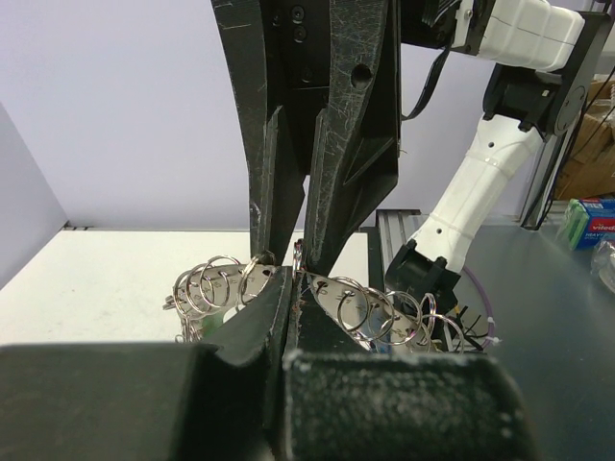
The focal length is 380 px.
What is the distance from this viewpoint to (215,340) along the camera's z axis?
8.1cm

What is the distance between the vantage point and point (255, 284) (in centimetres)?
15.1

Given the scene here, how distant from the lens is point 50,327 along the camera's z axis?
2.058 feet

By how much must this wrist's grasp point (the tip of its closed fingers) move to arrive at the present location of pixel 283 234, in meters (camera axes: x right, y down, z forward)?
(-0.004, -0.017, 0.011)

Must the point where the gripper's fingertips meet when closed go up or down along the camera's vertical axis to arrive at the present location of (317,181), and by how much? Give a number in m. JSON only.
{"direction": "up", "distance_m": 0.037}

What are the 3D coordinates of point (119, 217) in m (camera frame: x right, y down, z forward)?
(-0.438, -0.041, 0.885)

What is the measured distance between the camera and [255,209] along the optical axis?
155mm

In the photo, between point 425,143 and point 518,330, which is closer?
point 518,330

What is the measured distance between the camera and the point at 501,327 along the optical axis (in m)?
0.563

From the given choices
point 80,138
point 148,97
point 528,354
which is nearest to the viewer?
point 528,354

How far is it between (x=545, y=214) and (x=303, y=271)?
0.736 meters

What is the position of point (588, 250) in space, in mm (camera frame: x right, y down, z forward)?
(511, 28, 675)

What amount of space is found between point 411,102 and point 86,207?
0.750 meters

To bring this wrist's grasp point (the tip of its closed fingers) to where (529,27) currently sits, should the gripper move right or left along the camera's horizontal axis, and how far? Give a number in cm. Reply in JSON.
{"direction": "right", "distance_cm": 20.8}

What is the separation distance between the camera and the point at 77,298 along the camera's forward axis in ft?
2.227

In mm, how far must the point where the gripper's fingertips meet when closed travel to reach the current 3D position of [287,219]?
28

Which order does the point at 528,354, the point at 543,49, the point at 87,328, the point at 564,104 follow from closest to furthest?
the point at 543,49
the point at 564,104
the point at 528,354
the point at 87,328

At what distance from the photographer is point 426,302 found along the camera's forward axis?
47.0 centimetres

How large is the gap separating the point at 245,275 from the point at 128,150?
73.5cm

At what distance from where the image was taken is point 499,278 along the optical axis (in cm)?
64.3

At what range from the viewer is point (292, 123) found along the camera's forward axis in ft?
0.545

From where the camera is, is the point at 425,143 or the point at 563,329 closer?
the point at 563,329

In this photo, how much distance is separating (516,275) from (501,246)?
77 millimetres

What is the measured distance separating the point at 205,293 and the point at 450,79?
2.051ft

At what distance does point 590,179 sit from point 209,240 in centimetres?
81.7

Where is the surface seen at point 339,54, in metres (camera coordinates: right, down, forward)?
(0.012, -0.063, 0.131)

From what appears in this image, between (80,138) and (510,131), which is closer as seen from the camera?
(510,131)
